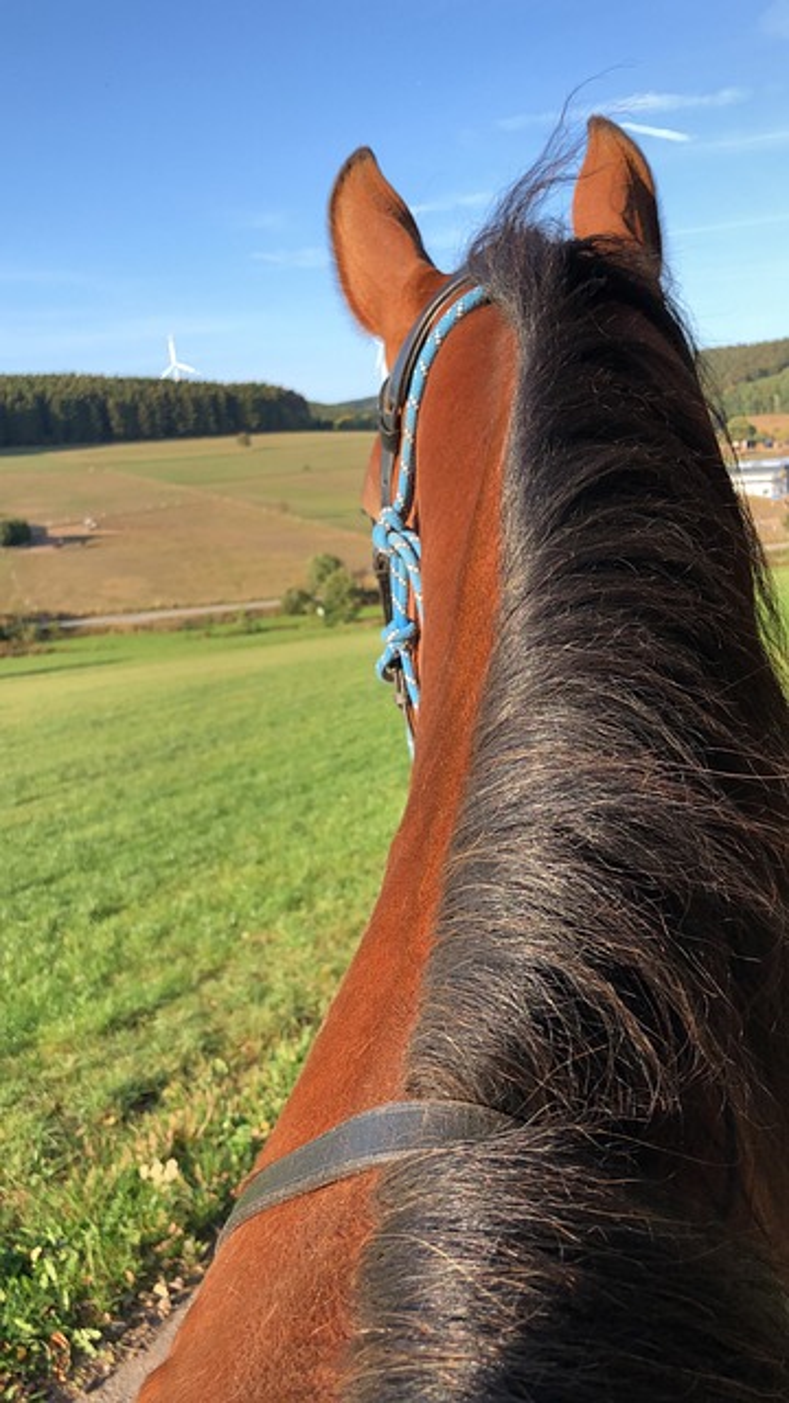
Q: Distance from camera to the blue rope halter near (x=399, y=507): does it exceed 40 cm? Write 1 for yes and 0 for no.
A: 1
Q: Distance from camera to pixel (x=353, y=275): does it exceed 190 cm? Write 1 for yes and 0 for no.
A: 0
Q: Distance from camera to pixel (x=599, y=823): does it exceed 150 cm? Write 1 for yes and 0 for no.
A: 0
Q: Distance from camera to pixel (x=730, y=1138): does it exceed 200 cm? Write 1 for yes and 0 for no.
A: 0
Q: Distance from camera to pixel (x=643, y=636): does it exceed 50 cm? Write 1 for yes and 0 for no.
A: 1
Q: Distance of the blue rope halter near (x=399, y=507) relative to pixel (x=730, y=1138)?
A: 17.2 in
